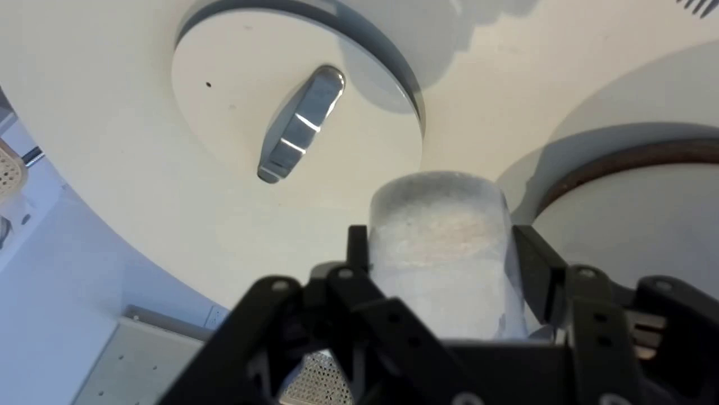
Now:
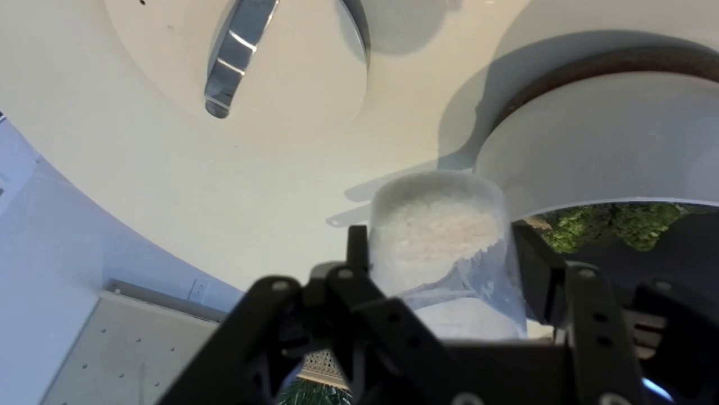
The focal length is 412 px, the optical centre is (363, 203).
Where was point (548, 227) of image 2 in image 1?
hidden
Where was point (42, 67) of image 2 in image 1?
[100, 130]
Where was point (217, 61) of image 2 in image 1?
[280, 140]
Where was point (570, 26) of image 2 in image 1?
[630, 117]
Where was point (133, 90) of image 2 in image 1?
[185, 153]
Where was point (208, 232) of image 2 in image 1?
[240, 276]
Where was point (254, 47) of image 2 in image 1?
[317, 128]
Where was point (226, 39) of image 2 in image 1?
[292, 121]
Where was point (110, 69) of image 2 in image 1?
[165, 135]
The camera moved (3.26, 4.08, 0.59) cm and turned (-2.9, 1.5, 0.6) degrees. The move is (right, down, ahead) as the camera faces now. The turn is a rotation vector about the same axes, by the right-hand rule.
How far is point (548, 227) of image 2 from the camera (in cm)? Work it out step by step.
In image 1: hidden, so can't triangulate
Depth by eye ≈ 36.2 cm
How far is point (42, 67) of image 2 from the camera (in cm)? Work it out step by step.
In image 1: (100, 130)
Lens distortion: small
Corrected for the turn = (100, 130) rotated by (2.9, -1.5, -0.6) degrees = (81, 110)
Parallax in y = 110 - 67 = 43 px
Pixels from centre = 110 - 203 = -93 px
Depth = (focal length × move down - pixels from centre × move ahead) / parallax = (412 × 4.08 - (-93) × 0.59) / 43 = (1680.96 - (-54.87)) / 43 = 1735.83 / 43 = 40.4 cm
